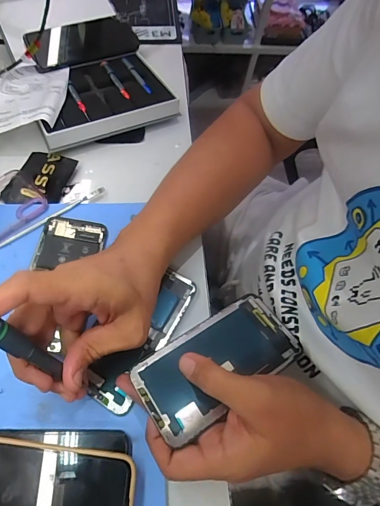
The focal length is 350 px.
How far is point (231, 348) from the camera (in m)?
0.288
